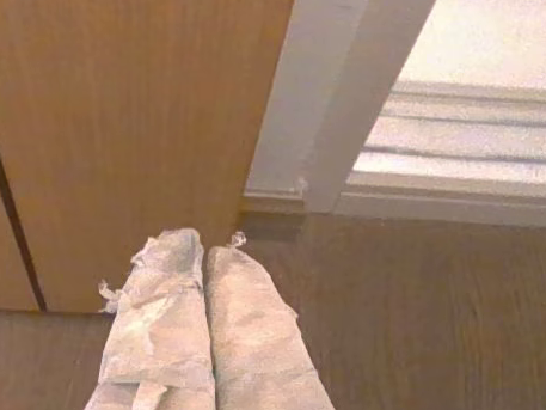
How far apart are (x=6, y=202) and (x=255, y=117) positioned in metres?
0.201

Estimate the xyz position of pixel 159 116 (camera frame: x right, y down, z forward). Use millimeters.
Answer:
(-66, -50, 448)

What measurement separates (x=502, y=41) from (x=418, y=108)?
4.83 inches

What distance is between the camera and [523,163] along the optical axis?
2.722ft

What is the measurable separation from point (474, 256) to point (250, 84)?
49.3cm

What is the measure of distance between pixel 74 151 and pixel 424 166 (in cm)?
42.7

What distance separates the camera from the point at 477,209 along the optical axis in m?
0.853

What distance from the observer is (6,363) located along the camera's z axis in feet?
2.348

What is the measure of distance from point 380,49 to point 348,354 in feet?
1.013

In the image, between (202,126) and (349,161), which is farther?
(349,161)

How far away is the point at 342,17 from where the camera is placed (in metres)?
0.566

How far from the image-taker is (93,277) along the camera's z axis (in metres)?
0.655

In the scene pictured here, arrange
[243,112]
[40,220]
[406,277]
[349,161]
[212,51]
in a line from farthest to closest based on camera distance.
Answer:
1. [406,277]
2. [349,161]
3. [40,220]
4. [243,112]
5. [212,51]

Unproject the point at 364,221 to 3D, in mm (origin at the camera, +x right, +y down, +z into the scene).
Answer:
(92, 20, 851)

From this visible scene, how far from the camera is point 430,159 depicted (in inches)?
32.06

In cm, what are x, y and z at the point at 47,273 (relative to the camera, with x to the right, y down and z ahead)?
(-19.2, 5.7, 64.3)

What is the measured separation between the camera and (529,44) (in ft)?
2.913

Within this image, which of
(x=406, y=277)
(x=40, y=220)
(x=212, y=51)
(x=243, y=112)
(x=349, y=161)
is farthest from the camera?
(x=406, y=277)

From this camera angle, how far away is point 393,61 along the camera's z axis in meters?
0.627

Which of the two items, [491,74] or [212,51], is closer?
[212,51]

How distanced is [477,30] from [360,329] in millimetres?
338

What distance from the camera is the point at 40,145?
0.468 m
